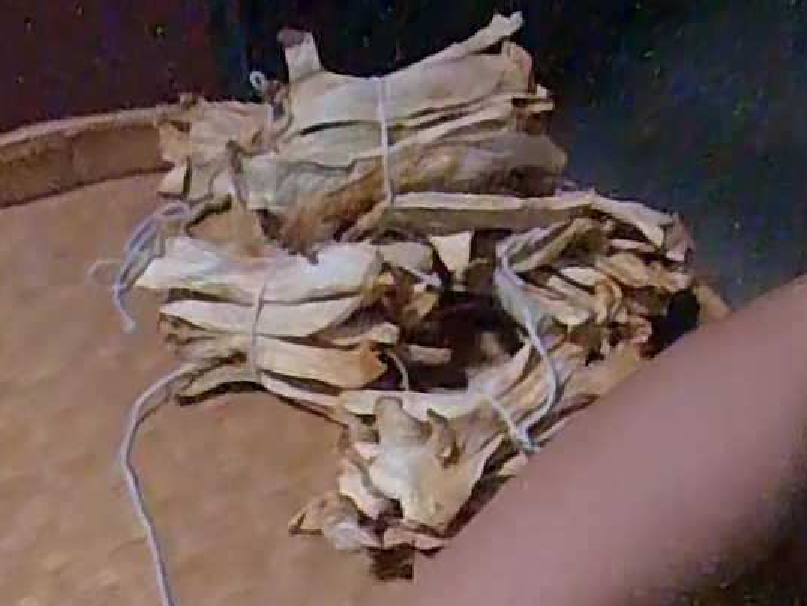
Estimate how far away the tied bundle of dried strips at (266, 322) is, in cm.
45.1
